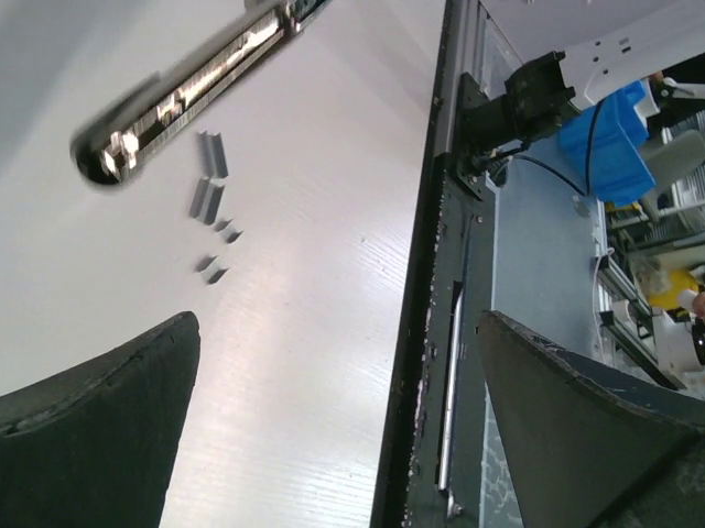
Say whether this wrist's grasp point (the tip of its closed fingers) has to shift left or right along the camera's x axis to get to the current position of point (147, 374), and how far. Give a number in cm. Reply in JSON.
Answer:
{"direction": "left", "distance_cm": 4.3}

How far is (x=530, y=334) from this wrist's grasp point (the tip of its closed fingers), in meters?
0.057

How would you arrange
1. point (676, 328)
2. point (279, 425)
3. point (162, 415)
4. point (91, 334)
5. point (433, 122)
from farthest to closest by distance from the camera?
1. point (676, 328)
2. point (433, 122)
3. point (279, 425)
4. point (91, 334)
5. point (162, 415)

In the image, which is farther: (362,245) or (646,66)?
(646,66)

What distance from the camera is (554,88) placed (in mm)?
555

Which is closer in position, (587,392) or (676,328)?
(587,392)

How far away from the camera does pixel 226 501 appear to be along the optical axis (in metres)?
0.310

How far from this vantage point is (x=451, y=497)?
467mm

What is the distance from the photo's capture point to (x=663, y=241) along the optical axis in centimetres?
397.4

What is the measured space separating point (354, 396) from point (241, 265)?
0.501 ft

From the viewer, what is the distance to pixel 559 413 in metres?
0.096

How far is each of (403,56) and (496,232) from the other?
265 mm

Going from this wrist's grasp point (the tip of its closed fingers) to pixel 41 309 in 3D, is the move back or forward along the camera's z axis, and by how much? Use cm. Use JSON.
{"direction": "forward", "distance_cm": 11.0}

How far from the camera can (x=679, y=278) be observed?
3935 millimetres

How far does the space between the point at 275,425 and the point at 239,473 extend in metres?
0.042

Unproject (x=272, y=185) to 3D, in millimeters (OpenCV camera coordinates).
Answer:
(-68, -66, 400)

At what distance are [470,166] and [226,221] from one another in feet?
1.293

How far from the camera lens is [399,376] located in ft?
1.577

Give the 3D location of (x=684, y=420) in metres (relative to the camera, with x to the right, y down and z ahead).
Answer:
(0.045, 0.021, 0.065)

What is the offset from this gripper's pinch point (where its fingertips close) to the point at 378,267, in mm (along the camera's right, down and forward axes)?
(30, -15, 326)

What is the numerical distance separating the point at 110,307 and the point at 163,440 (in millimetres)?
195

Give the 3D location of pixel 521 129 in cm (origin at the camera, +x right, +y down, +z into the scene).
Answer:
(20.9, -16.7, 59.1)

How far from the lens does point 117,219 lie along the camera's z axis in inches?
11.82

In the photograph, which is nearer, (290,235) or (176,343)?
(176,343)

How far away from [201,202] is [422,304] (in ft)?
0.880

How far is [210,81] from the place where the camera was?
23.2 cm

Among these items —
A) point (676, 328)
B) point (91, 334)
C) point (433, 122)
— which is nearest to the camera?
point (91, 334)
